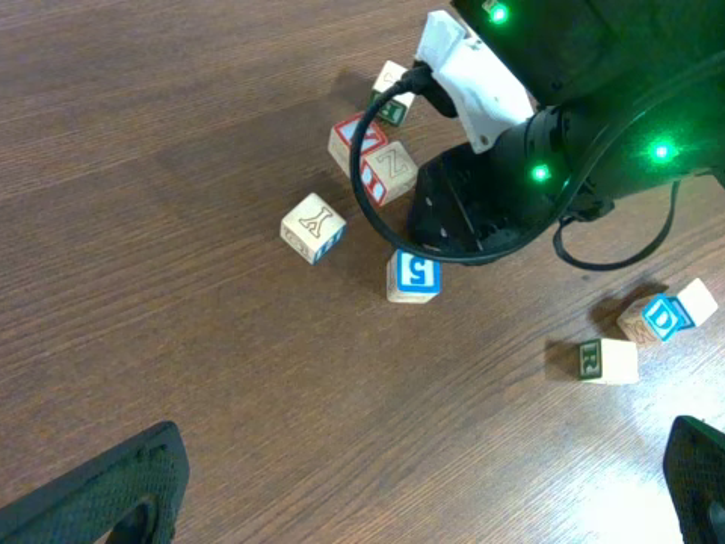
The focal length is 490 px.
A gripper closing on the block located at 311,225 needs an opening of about 3.7 cm.
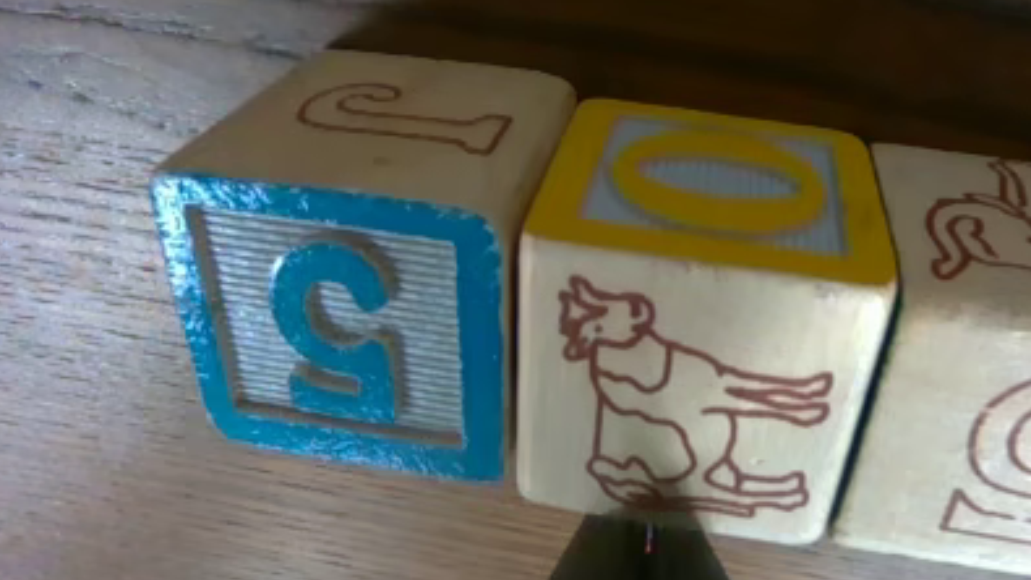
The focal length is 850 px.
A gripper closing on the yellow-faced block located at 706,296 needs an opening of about 2.8 cm.
